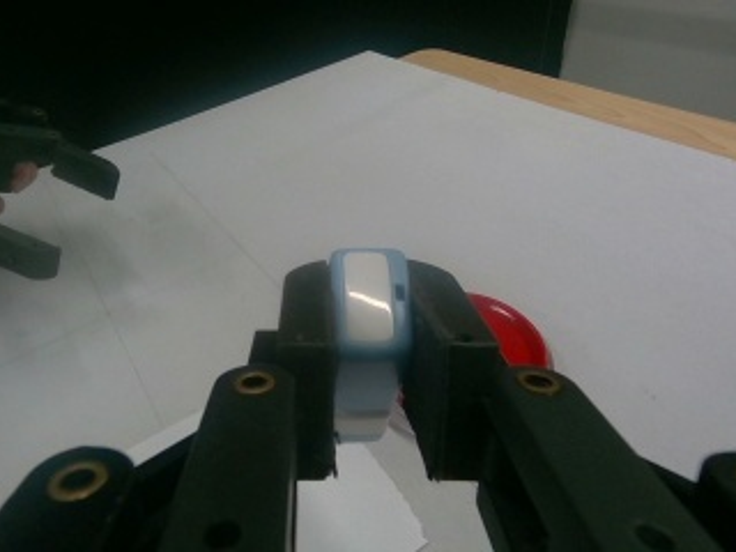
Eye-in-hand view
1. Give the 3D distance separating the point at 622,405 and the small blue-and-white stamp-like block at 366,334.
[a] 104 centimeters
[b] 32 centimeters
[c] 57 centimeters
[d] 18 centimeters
[d]
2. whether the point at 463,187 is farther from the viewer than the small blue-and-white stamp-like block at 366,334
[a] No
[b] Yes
[b]
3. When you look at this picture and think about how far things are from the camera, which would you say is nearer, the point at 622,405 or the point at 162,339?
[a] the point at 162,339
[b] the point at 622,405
[b]
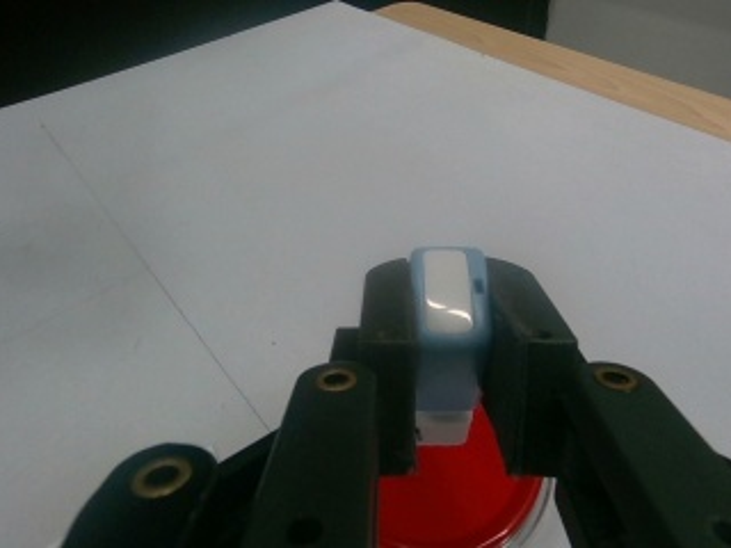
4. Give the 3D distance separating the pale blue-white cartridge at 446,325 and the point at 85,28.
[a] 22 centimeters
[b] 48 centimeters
[b]
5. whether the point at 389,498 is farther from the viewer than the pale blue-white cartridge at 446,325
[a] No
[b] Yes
[b]
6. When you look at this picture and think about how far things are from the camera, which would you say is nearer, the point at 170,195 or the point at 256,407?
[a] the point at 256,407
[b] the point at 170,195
[a]
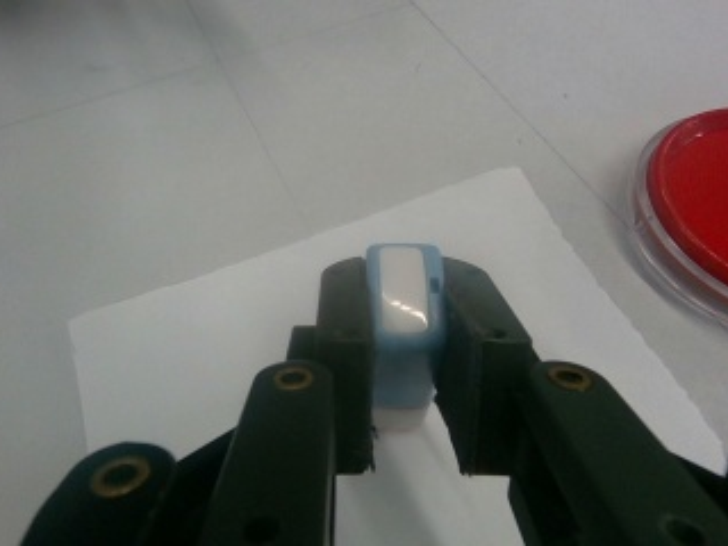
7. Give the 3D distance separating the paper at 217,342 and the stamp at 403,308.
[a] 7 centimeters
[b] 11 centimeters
[a]
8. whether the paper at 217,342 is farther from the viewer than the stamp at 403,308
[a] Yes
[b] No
[a]
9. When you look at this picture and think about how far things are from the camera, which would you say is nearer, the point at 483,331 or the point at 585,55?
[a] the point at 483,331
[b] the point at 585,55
[a]
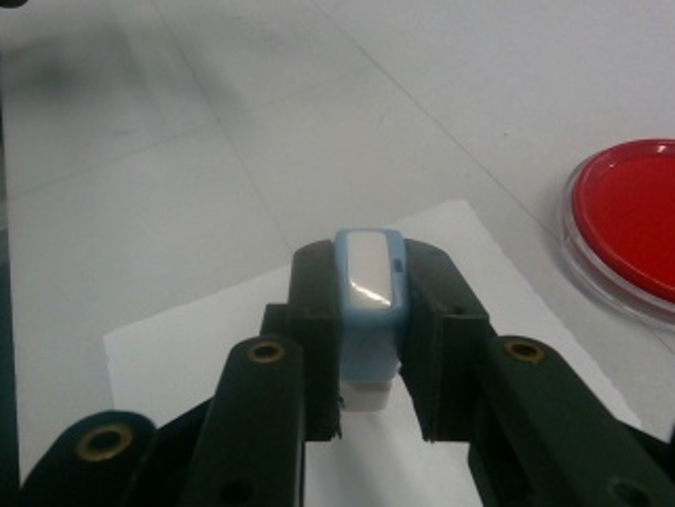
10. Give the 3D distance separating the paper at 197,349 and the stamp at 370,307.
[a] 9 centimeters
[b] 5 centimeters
[a]
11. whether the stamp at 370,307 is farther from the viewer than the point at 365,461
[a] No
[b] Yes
[a]
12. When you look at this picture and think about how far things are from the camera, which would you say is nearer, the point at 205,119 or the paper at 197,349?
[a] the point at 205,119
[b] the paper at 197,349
[b]
